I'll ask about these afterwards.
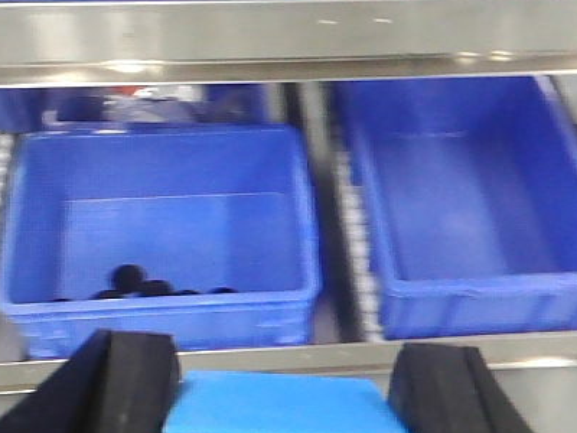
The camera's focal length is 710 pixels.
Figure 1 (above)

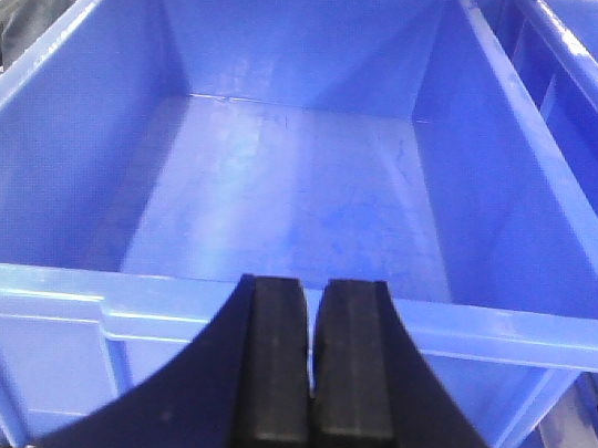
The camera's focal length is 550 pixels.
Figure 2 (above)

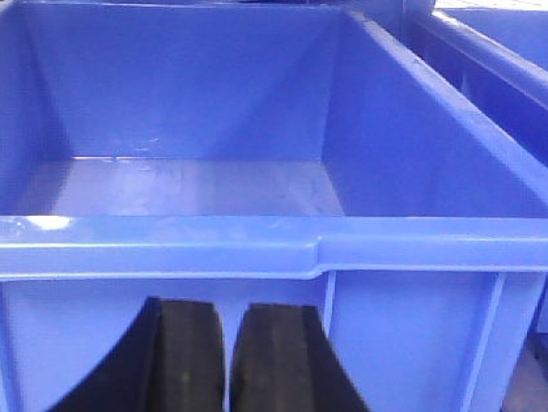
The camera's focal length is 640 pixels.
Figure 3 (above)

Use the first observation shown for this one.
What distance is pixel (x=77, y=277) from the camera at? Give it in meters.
1.176
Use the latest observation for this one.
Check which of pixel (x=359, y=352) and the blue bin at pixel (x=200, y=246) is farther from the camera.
pixel (x=359, y=352)
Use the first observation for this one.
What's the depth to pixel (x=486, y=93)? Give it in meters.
1.277
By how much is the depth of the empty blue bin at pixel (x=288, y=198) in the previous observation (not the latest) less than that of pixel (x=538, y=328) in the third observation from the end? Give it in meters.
0.583
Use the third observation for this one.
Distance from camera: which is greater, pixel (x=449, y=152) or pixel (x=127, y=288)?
pixel (x=449, y=152)
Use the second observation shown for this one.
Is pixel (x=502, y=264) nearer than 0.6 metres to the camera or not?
yes
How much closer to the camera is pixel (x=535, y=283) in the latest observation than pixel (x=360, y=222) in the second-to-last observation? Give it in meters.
0.248
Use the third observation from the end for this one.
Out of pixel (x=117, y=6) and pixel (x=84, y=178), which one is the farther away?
pixel (x=84, y=178)
